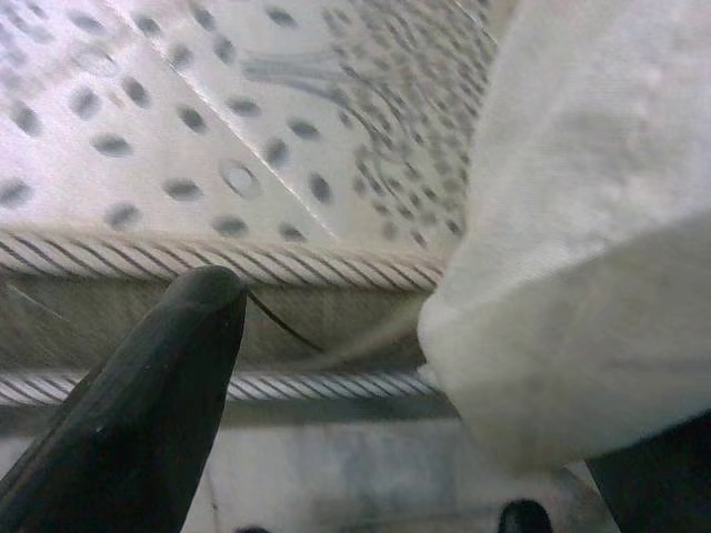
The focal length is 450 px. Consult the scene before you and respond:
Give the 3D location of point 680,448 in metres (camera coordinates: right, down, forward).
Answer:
(0.042, 0.024, 0.060)

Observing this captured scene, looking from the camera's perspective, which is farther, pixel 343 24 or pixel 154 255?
pixel 343 24

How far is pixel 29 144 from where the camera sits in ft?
0.415

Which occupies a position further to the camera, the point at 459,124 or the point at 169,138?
the point at 459,124

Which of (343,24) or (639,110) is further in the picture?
(343,24)

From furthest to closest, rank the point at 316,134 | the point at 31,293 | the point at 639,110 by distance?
the point at 316,134 → the point at 31,293 → the point at 639,110

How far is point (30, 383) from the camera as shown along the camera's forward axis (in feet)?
0.466

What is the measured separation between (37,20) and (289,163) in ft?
0.285

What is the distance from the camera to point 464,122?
0.515 ft

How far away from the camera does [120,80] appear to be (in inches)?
5.37

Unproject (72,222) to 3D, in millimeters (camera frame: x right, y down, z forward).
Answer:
(-79, -12, 122)

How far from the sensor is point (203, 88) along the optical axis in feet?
0.461

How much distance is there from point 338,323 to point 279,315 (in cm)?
1.8

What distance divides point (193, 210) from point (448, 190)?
3.10 inches

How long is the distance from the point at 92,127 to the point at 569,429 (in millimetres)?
142

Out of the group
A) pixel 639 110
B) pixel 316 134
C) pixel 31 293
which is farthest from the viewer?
pixel 316 134

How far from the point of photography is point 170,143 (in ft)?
0.440

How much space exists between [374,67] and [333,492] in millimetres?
503

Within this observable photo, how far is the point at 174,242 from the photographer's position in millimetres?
126

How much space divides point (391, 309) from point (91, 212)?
89mm

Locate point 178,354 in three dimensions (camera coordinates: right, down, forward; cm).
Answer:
(-2.8, 1.3, 6.7)

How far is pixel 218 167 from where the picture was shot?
0.442 ft

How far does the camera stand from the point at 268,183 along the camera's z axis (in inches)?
5.37
